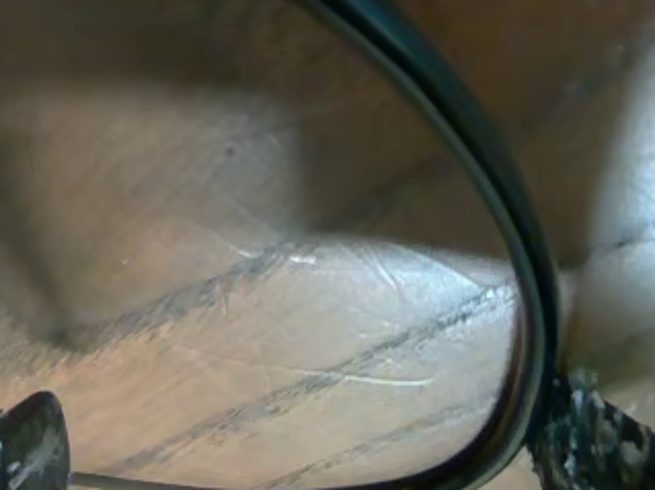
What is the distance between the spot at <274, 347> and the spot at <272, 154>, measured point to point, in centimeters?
3.2 cm
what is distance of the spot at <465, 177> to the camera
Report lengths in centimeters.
7.5 cm
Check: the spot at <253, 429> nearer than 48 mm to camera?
no
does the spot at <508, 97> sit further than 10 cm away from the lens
no
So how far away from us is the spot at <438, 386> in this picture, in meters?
0.097 m
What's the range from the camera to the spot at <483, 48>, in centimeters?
6.5 cm
